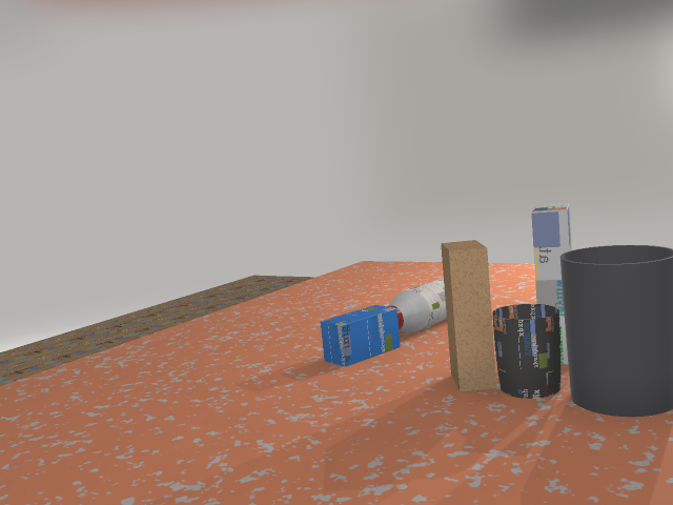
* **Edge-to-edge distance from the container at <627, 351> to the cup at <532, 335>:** 0.6 centimeters
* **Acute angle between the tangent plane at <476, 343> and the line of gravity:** 0 degrees
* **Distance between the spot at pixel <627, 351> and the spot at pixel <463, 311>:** 13.6 centimeters
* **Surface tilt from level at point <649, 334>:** 89 degrees
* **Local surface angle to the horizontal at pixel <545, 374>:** 87 degrees
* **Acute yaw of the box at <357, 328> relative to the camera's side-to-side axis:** 40 degrees
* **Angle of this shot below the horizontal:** 8 degrees
